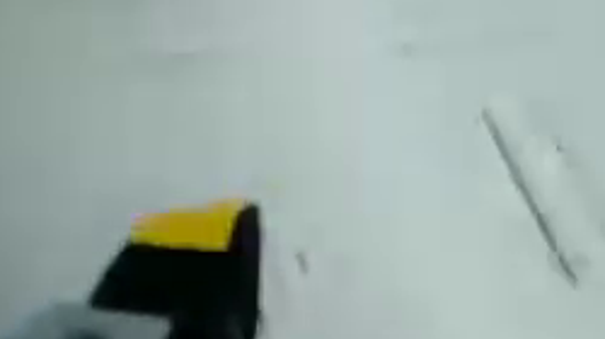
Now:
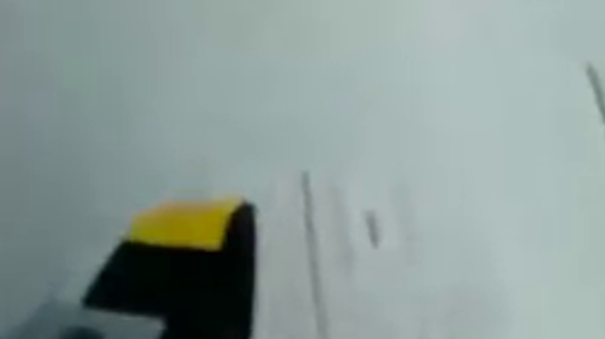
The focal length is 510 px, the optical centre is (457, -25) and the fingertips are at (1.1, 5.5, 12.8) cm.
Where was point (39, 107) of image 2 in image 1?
[2, 188]
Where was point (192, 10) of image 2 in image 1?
[129, 97]
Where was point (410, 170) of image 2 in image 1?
[330, 212]
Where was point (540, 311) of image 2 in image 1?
[467, 324]
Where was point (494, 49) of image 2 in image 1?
[396, 106]
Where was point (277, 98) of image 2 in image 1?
[208, 162]
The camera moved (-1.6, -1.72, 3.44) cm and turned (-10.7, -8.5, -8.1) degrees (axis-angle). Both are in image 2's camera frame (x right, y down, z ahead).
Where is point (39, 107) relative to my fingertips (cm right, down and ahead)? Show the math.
Match in image 1: (2, 188)
Lens distortion: too large to triangulate
Estimated depth ≈ 14.4 cm
Right of the camera ≈ -16.3 cm
Down from the camera ≈ 5.2 cm
Offset = (right, down, depth) − fingertips = (-16.3, 5.2, 14.4) − (1.1, 5.5, 12.8) = (-17.4, -0.3, 1.6) cm
Between the fingers? no
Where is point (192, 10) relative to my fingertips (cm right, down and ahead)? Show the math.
Match in image 1: (129, 97)
Lens distortion: too large to triangulate
Estimated depth ≈ 19.1 cm
Right of the camera ≈ -11.0 cm
Down from the camera ≈ 1.5 cm
Offset = (right, down, depth) − fingertips = (-11.0, 1.5, 19.1) − (1.1, 5.5, 12.8) = (-12.1, -4.0, 6.3) cm
Between the fingers? no
